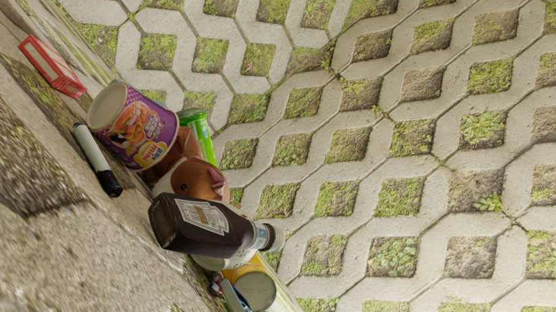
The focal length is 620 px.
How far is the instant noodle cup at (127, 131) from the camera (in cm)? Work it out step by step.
Edges: (91, 104), (169, 151)
True span parallel to the image plane ≈ 13.2 cm
Span in the image = √((169 − 91)² + (151 − 104)²) = 91 px
Distance from the camera = focal length × true span / span in the image = 620 × 13.2 / 91 = 89.9 cm
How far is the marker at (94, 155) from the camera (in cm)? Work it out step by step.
Edges: (75, 122), (117, 197)
True span parallel to the image plane ≈ 9.7 cm
Span in the image = √((117 − 75)² + (197 − 122)²) = 86 px
Distance from the camera = focal length × true span / span in the image = 620 × 9.7 / 86 = 69.9 cm
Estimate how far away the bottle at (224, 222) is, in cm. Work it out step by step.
Edges: (148, 218), (284, 241)
True span parallel to the image plane ≈ 17.3 cm
Span in the image = √((284 − 148)² + (241 − 218)²) = 138 px
Distance from the camera = focal length × true span / span in the image = 620 × 17.3 / 138 = 77.7 cm
